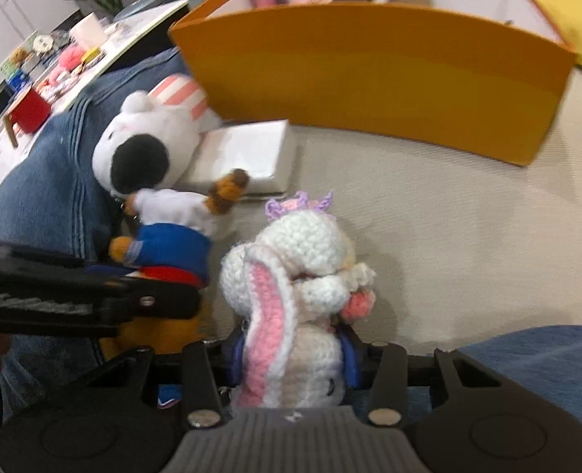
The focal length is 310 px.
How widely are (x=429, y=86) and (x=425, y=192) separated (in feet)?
0.253

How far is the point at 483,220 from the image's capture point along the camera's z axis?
191 mm

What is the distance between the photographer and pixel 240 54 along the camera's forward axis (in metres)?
0.207

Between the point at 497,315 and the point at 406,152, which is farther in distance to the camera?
the point at 406,152

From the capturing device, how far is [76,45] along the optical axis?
0.621 metres

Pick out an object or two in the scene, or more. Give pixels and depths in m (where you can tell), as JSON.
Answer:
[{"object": "orange box", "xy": [374, 79], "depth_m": 0.187}, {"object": "crocheted rabbit", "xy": [295, 276], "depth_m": 0.112}, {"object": "beige cushion", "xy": [464, 226], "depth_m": 0.192}, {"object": "white plush", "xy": [136, 143]}, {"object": "white box", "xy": [247, 151], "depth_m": 0.234}]

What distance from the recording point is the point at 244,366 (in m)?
0.094

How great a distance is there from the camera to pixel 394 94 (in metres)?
0.194

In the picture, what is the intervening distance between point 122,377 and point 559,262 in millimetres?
273

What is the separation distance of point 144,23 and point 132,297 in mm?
893

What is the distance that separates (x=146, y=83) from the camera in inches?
11.31

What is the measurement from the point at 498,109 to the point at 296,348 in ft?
0.649

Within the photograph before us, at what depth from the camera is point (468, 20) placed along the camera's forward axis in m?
0.118

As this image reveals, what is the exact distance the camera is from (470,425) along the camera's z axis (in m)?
0.047

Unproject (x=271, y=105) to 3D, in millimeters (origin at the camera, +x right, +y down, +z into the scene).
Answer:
(-18, -116, 253)

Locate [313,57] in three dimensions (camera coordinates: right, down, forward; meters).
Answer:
(0.015, -0.125, 0.188)

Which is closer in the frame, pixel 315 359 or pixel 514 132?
pixel 315 359

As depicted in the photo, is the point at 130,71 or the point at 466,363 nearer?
the point at 466,363
